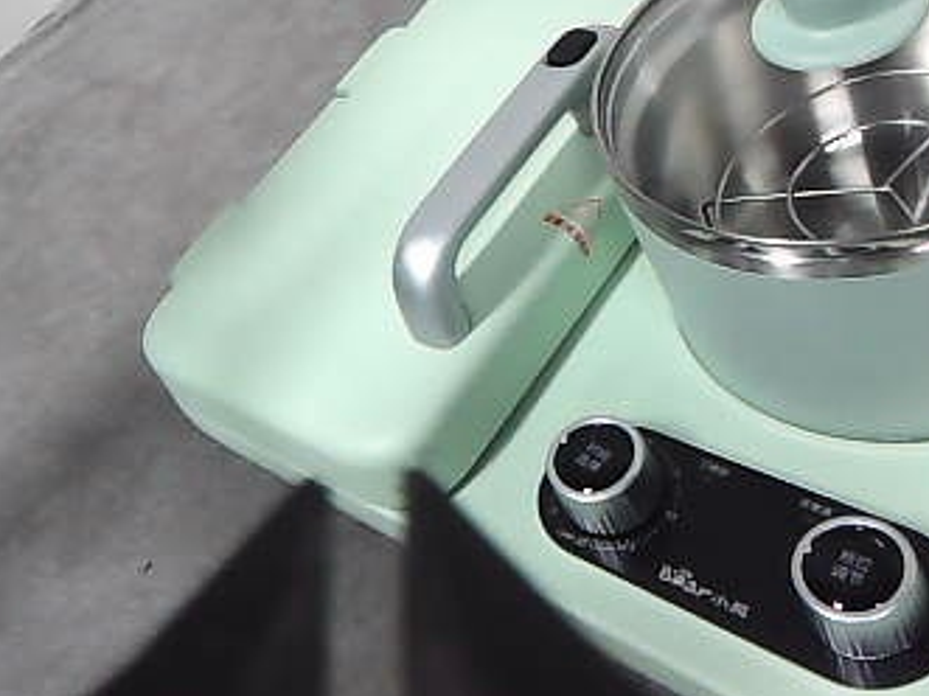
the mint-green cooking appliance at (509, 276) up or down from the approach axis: down
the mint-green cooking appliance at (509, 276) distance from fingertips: 332 millimeters
